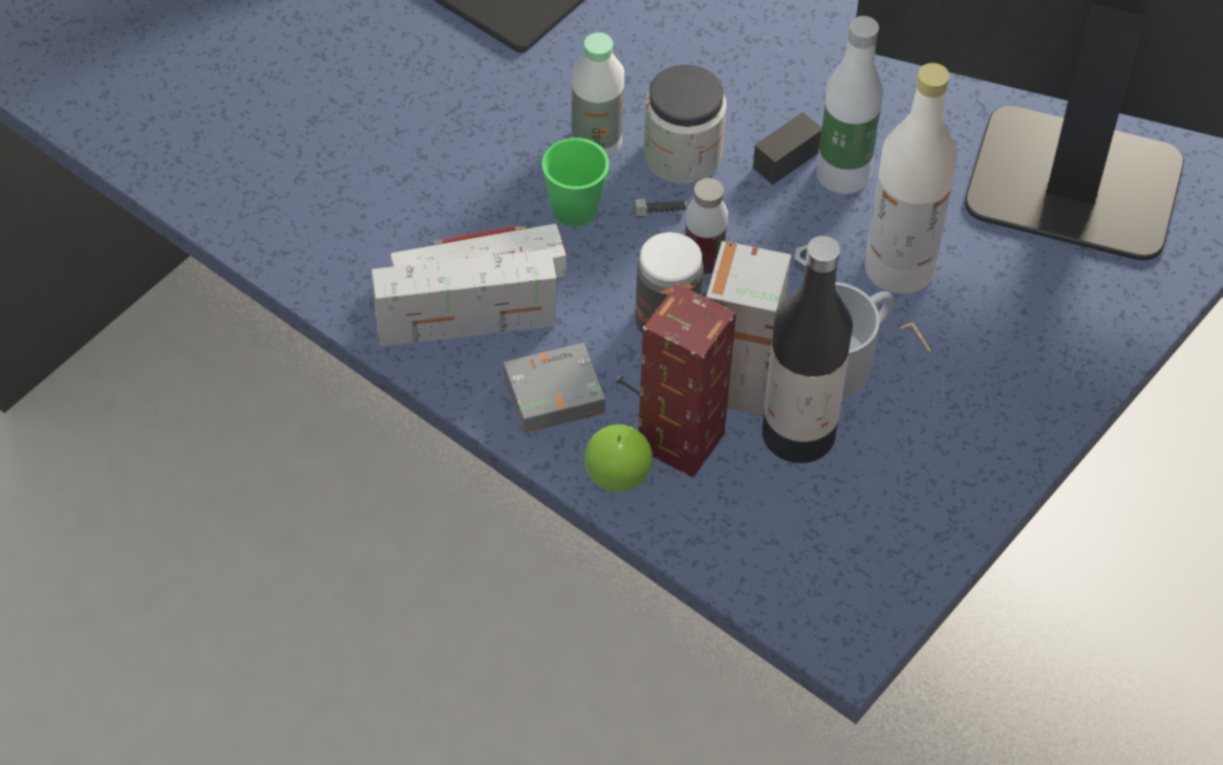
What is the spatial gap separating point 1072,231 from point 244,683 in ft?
4.01

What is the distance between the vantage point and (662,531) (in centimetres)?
255.0

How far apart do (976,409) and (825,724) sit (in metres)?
0.74

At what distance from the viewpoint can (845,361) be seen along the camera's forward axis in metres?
2.49

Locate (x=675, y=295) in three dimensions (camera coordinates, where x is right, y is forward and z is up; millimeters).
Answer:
(61, 2460, 83)

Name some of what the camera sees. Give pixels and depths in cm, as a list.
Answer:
- monitor [1097,83]: 264.7 cm
- block [786,148]: 279.3 cm

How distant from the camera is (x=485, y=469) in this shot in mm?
3476

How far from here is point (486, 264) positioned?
8.650ft

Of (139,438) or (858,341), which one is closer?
(858,341)

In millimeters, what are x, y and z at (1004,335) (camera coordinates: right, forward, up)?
(414, 2700, 50)

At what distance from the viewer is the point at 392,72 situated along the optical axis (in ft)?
9.52

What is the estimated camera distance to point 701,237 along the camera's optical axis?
267.2cm

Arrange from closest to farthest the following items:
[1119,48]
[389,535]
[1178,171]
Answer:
1. [1119,48]
2. [1178,171]
3. [389,535]

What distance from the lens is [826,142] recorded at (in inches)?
108.76

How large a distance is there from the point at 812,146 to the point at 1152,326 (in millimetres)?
419

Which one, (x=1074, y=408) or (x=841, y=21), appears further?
(x=841, y=21)

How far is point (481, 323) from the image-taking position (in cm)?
267.1

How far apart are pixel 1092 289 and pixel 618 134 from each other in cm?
54.1
